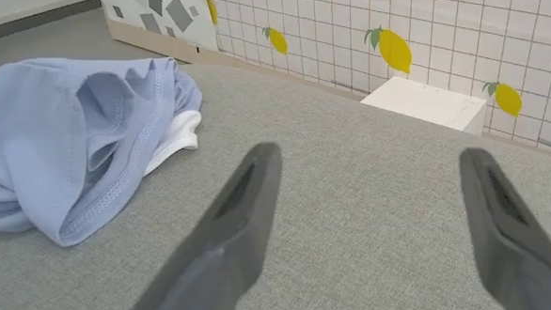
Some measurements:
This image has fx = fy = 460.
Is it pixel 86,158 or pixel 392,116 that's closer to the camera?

Pixel 86,158

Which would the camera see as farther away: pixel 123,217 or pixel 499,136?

Pixel 499,136

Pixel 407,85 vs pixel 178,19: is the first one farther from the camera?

Nope

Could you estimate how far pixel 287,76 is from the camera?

~1.225 m

